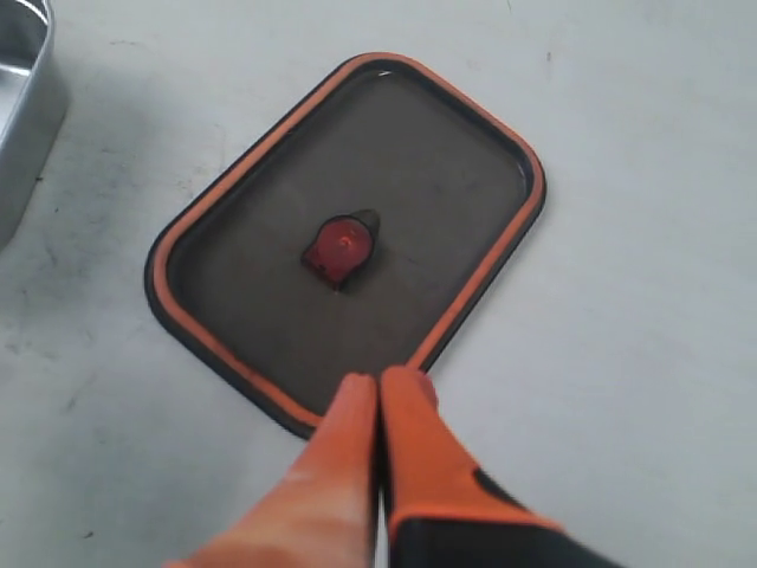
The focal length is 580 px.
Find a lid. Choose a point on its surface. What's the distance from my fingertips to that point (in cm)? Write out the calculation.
Where the fingertips would meet: pixel (384, 422), depth ≈ 12.0 cm
Lid: pixel (273, 213), depth ≈ 33.7 cm
Forward = object depth - fingertip depth = 33.7 - 12.0 = 21.7 cm
Right of the fingertips ≈ -6.1 cm
Down from the fingertips ≈ -6.0 cm
Straight-line distance = √(forward² + right² + down²) = √(21.7² + (-6.1)² + (-6.0)²) = 23.3 cm
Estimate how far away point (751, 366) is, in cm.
35.7
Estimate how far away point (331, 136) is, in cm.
36.2
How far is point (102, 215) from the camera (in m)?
0.320
